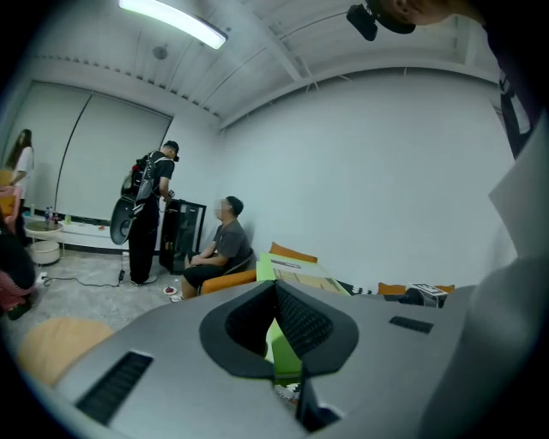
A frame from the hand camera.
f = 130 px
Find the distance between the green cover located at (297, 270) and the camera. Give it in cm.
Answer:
Around 24.5 centimetres.
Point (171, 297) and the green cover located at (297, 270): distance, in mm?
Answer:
It comes to 1673 millimetres.
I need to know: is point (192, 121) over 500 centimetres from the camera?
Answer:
no
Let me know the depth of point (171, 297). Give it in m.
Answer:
It's roughly 1.089 metres from the lens.
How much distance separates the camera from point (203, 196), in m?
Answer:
2.485 metres or so.
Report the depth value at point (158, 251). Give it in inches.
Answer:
About 76.3 inches from the camera.
